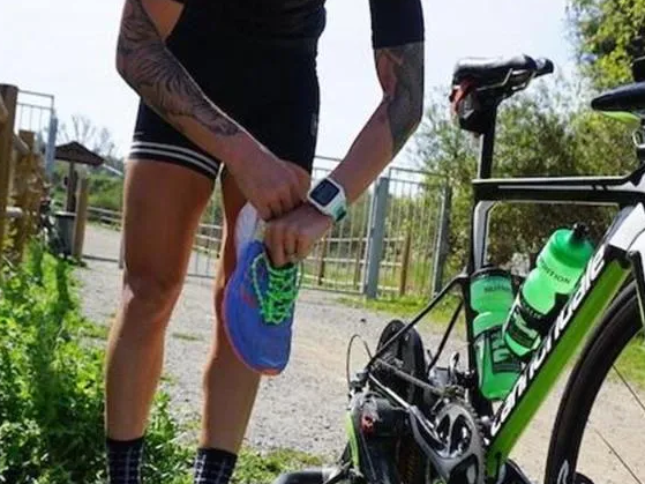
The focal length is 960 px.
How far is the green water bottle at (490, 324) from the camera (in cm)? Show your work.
Edge pixels: (488, 268), (501, 400)
Actual span: about 33.8 cm
Apparent span = sqrt((501 - 488)^2 + (400 - 268)^2) = 133 px
Depth = focal length * actual span / apparent span = 960 * 33.8 / 133 = 244.0 cm
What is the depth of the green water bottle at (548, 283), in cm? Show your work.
Edge pixels: (583, 225), (508, 350)
Actual span: about 33.6 cm
Apparent span = sqrt((583 - 508)^2 + (350 - 225)^2) = 146 px
Depth = focal length * actual span / apparent span = 960 * 33.6 / 146 = 220.9 cm
